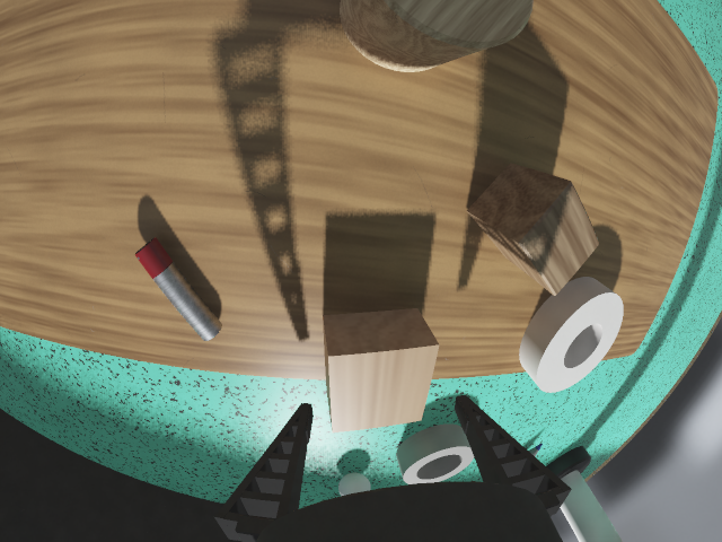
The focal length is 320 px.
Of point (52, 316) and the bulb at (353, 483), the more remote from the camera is the bulb at (353, 483).
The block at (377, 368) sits 4.4 inches from the camera.
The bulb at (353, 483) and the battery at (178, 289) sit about 6.5 inches from each other.
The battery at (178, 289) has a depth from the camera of 4.0 inches.
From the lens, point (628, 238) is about 5.7 inches away.
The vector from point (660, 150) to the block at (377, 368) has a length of 8.3 inches.
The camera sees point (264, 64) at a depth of 3.3 inches.
